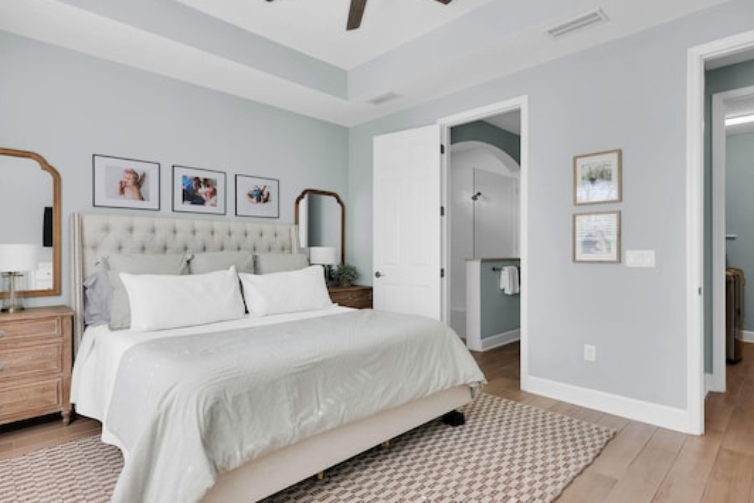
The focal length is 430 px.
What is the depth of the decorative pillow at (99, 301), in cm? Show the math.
Edge pixels: (99, 269), (99, 325)
Physical size ~ 39.9 cm
Size in pixels = 325 - 269 = 56 px
Depth = focal length * physical size / size in pixels = 430 * 39.9 / 56 = 306.4 cm
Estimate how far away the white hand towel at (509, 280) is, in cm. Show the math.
Edge pixels: (509, 265), (509, 295)
Physical size ~ 35.7 cm
Size in pixels = 295 - 265 = 30 px
Depth = focal length * physical size / size in pixels = 430 * 35.7 / 30 = 511.7 cm
